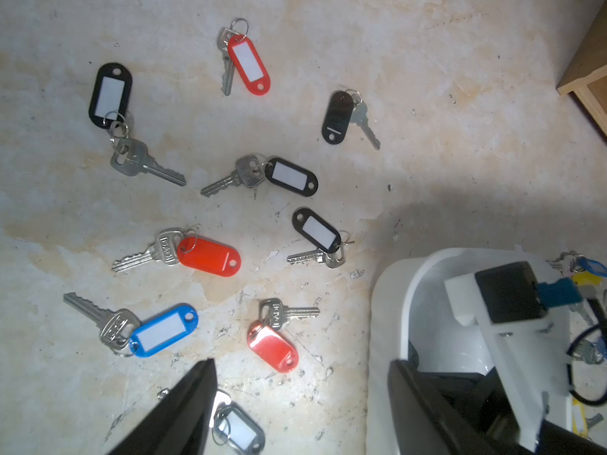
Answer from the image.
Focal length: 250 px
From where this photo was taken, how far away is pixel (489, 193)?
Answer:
Depth: 10.9 inches.
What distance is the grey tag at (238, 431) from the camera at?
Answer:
Depth: 7.9 inches.
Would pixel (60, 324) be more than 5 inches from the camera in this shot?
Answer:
yes
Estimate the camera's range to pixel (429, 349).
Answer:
9.5 inches from the camera.
